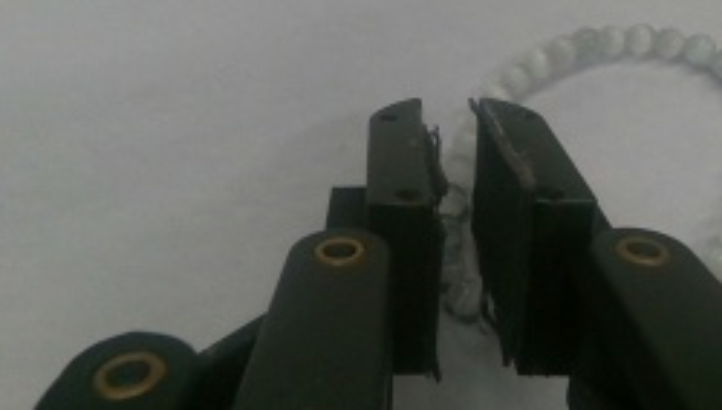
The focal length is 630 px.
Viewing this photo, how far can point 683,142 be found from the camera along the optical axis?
0.115 m

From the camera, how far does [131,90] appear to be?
122 mm

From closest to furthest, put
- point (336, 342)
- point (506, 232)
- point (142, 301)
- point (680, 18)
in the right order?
point (336, 342) → point (506, 232) → point (142, 301) → point (680, 18)

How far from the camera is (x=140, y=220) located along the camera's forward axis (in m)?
0.111

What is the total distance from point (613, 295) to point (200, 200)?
0.073 m

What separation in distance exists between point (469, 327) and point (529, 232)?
25mm

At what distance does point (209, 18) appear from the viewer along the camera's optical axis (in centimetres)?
12.8

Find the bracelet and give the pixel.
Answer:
(703, 62)

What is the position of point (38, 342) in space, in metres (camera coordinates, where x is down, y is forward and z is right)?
(0.022, 0.104, -0.051)

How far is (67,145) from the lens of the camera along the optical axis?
11.7 cm

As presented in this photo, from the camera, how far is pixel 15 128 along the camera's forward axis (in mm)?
119

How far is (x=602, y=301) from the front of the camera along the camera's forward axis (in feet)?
0.219

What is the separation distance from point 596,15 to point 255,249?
0.084 meters

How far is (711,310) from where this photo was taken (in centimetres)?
6.0

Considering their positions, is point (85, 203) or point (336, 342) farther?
point (85, 203)

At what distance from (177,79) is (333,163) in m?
0.036

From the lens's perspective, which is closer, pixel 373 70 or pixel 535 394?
pixel 535 394

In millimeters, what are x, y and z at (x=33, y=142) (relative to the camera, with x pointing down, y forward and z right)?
(-12, 118, -61)
